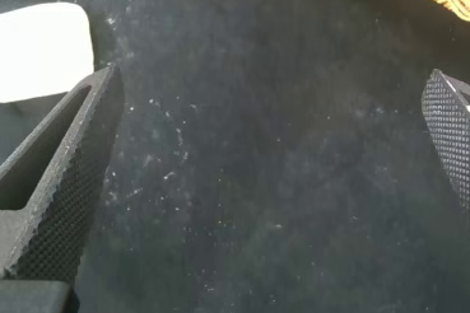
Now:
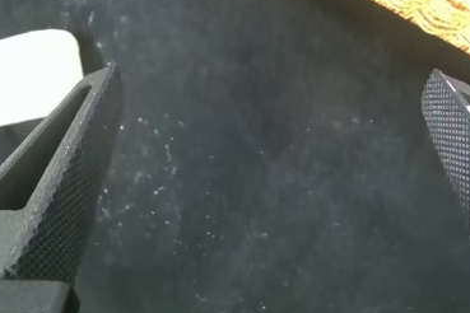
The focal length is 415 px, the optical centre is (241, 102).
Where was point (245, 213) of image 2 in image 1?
[258, 202]
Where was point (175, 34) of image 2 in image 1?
[190, 12]
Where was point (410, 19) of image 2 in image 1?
[444, 4]
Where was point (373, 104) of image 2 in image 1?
[399, 94]
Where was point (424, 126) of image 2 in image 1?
hidden
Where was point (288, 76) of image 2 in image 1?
[309, 61]
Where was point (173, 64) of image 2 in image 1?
[188, 43]
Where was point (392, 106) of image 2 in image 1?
[420, 96]
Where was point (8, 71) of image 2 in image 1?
[14, 46]
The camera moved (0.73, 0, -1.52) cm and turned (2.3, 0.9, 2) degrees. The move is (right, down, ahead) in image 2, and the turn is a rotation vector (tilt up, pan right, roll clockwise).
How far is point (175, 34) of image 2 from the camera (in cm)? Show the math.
Same point in image 1: (190, 12)
Lens distortion: small
Corrected for the turn = (190, 12) rotated by (-2.3, -0.9, -2) degrees = (181, 31)
Shift in x = 181 − 175 = 6 px, too small to triangulate
Estimated depth ≈ 30.3 cm
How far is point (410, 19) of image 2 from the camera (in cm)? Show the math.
Same point in image 1: (444, 4)
Lens distortion: small
Corrected for the turn = (444, 4) rotated by (-2.3, -0.9, -2) degrees = (431, 15)
Shift in x = 431 − 410 = 21 px
Pixels from centre = 431 − 241 = 190 px
Depth = (focal length × move right − pixels from centre × move ahead) ÷ shift = (415 × 0.73 − 190 × (-1.52)) ÷ 21 = (302.95 − (-288.8)) ÷ 21 = 591.75 ÷ 21 = 28.2 cm
